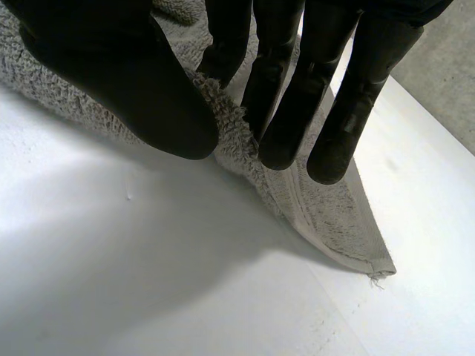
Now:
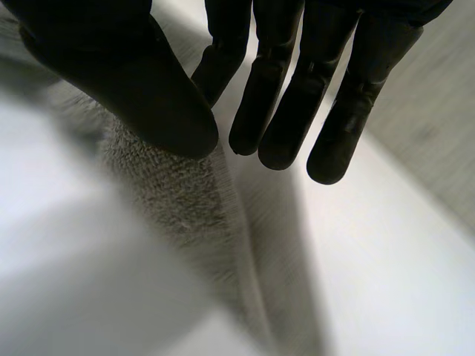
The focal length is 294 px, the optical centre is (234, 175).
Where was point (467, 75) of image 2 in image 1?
out of view
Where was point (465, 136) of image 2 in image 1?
out of view
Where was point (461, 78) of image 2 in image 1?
out of view
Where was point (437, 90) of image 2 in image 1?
out of view
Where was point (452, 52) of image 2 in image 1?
out of view
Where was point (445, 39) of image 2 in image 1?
out of view
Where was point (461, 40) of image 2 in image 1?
out of view
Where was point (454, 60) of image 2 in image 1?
out of view
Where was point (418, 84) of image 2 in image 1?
out of view
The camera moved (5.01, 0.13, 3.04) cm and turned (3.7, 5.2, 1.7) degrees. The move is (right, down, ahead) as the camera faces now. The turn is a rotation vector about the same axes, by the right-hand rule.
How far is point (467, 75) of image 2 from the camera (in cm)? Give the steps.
Same point in image 1: out of view, so can't triangulate
Depth by eye ≈ 47.1 cm
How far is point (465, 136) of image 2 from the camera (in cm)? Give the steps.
Same point in image 1: out of view, so can't triangulate
Depth by eye ≈ 48.7 cm
